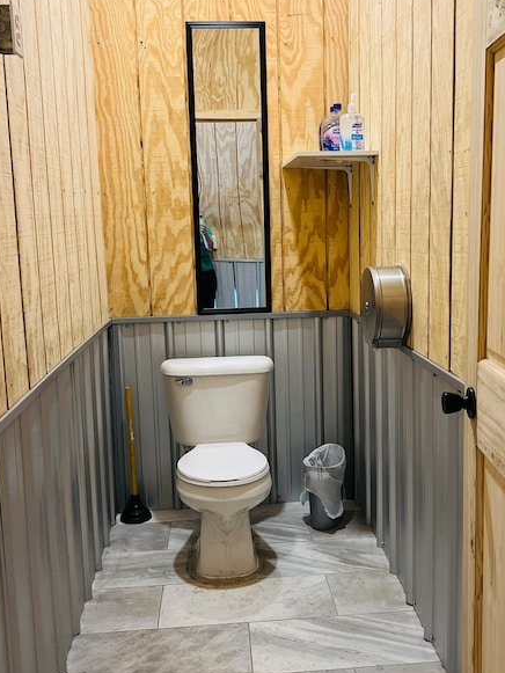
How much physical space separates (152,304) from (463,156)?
179 centimetres

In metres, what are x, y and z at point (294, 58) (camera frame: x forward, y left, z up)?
(2.97, -0.19, 1.24)

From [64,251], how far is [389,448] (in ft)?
4.54

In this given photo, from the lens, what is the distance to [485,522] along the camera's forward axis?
134 cm

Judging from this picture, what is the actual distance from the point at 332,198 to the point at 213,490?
1.45 metres

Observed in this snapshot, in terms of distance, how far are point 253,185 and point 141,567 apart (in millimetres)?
1710

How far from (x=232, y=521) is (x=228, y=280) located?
3.72ft

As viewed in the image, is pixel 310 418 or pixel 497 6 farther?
pixel 310 418

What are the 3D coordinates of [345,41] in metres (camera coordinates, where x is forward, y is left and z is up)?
(2.97, -0.42, 1.32)

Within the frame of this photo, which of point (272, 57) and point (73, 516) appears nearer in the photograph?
point (73, 516)

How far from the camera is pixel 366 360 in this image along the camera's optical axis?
288cm

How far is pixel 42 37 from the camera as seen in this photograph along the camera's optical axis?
206 cm

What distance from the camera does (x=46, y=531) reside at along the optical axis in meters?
1.95

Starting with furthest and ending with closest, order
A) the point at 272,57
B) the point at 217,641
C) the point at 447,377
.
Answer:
the point at 272,57 > the point at 217,641 > the point at 447,377

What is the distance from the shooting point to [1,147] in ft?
5.36

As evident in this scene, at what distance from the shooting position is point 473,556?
55.5 inches

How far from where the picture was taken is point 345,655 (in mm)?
2097

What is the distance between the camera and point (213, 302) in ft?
10.3

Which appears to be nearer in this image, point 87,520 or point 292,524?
point 87,520

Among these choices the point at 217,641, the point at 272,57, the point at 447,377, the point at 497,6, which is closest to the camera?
the point at 497,6

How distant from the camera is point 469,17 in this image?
160 cm

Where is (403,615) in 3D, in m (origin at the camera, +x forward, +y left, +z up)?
(2.28, -0.52, -0.95)

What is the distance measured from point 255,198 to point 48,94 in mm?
1183
